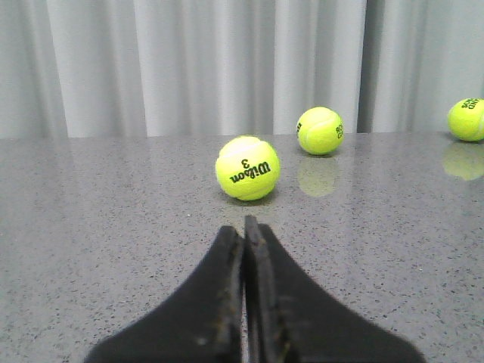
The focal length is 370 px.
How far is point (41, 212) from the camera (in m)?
0.378
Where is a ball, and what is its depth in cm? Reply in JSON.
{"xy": [247, 166], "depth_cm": 35.8}
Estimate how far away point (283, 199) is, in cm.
39.2
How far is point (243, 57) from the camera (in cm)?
61.7
